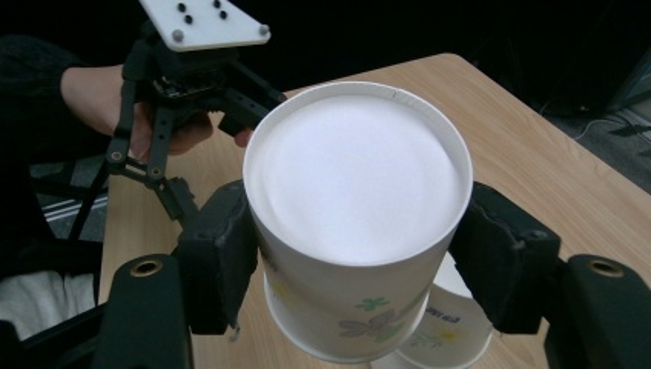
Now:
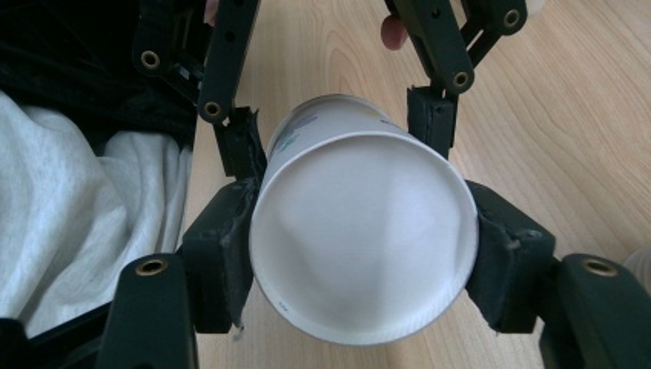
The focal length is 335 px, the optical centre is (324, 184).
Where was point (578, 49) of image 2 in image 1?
hidden
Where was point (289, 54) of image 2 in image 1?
hidden
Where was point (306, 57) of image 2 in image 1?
hidden
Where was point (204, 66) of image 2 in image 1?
moved
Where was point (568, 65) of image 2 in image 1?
hidden
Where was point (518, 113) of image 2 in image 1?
hidden
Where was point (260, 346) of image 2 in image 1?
out of view
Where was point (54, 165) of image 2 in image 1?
out of view
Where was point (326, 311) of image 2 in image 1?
out of view
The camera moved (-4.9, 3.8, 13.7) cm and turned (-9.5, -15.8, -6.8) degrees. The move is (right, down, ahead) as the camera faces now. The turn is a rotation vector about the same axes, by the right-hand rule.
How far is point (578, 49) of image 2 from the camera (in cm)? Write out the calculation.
Same point in image 1: hidden, so can't triangulate
Depth ≈ 24.6 cm
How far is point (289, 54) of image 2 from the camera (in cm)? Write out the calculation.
Same point in image 1: hidden, so can't triangulate
Depth ≈ 30.7 cm
